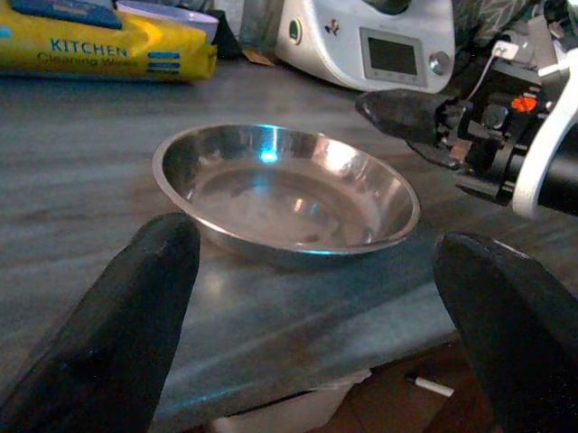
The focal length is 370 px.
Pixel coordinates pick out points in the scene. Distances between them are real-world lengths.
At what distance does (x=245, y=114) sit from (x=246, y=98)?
51 mm

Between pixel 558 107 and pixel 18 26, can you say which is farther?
pixel 18 26

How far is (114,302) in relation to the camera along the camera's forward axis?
0.06 m

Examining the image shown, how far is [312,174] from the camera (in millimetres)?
272

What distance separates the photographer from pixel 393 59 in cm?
55.6

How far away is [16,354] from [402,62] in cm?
58.5

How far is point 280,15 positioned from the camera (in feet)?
2.06

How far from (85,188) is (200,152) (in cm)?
7.4

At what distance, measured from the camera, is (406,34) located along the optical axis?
562 mm

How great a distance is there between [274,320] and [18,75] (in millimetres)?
337

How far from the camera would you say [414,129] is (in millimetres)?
243

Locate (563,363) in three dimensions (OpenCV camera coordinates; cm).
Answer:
(4.5, 2.5, 6.1)

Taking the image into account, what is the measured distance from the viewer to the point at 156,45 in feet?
1.23

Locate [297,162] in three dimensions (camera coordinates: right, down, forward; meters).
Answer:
(0.004, -0.040, 0.278)

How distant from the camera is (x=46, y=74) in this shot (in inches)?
13.19

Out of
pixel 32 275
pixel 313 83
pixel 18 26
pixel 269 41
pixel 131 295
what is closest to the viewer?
pixel 131 295

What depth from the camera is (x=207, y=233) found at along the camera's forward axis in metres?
0.18

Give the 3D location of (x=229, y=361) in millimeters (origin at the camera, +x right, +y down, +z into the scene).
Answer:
(-25, 58, 146)

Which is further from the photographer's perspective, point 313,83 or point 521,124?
point 313,83

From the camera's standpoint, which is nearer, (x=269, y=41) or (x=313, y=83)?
(x=313, y=83)

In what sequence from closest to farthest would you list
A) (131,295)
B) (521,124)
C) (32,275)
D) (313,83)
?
(131,295) → (32,275) → (521,124) → (313,83)

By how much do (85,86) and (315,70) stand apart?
330 millimetres

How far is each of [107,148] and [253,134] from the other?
0.336ft
